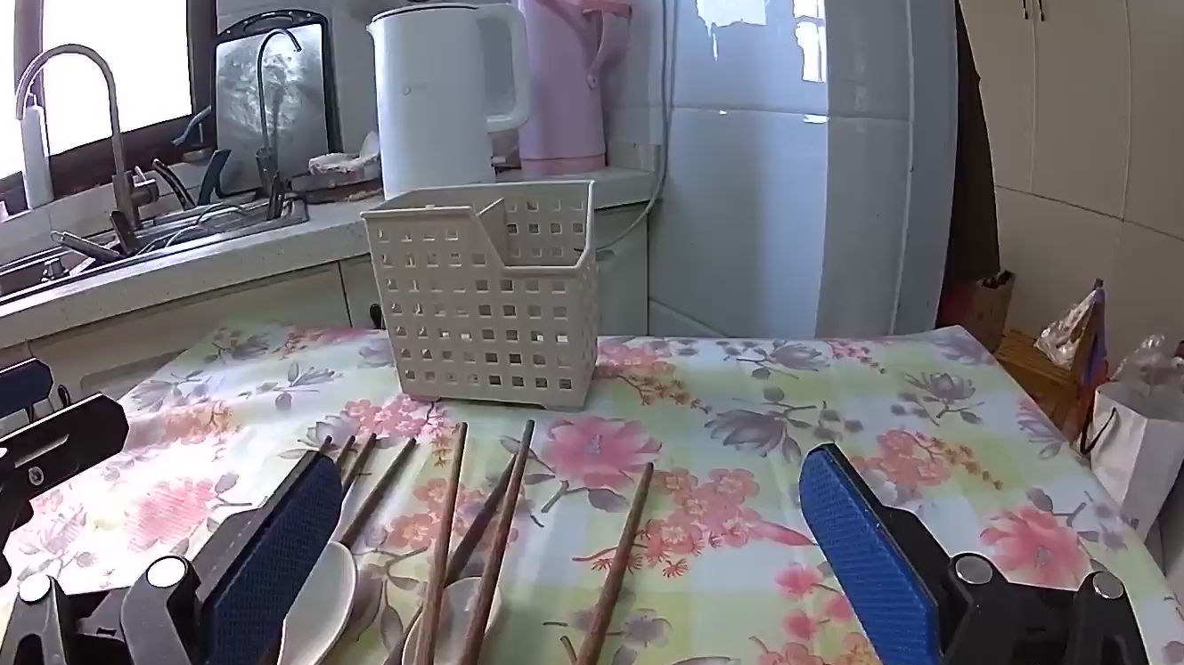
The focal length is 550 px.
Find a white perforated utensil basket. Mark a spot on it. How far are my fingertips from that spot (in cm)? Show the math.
Where the fingertips would meet: at (577, 454), depth ≈ 12.9 cm
White perforated utensil basket: at (487, 274), depth ≈ 35.2 cm
Ahead = object depth − fingertip depth = 35.2 − 12.9 = 22.3 cm
Right of the fingertips ≈ -5.6 cm
Down from the fingertips ≈ -5.5 cm
Straight-line distance = √(ahead² + right² + down²) = √(22.3² + (-5.6)² + (-5.5)²) = 23.6 cm
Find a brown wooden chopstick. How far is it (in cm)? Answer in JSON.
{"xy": [592, 648], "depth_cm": 20.2}
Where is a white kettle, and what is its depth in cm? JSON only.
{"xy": [433, 49], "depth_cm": 60.2}
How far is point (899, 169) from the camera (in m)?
0.603
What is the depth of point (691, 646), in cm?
20.1
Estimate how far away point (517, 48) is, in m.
0.652
